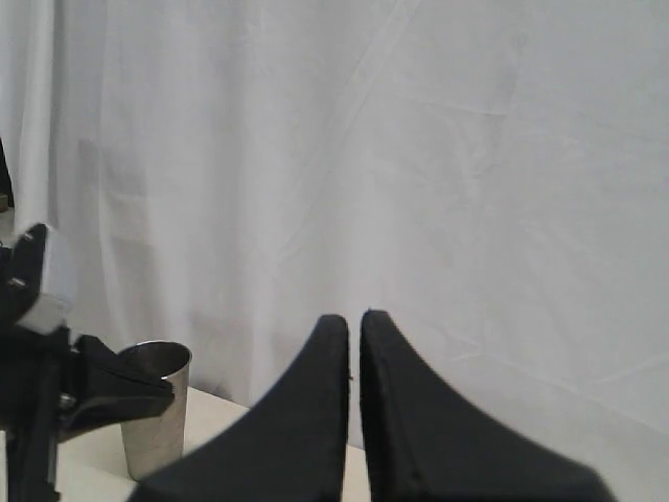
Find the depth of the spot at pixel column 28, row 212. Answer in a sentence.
Its depth is about 33.1 in.
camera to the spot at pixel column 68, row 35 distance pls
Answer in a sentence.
It's 30.5 in away.
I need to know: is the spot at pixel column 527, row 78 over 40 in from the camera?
Nope.
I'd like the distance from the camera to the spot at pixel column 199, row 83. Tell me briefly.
27.5 in, roughly.
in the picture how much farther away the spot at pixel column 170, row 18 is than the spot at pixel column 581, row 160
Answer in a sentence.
It's 6.5 in deeper.
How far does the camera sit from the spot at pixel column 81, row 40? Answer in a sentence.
I'd say 30.2 in.
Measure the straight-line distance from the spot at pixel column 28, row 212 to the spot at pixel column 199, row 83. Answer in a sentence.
The distance is about 15.0 in.
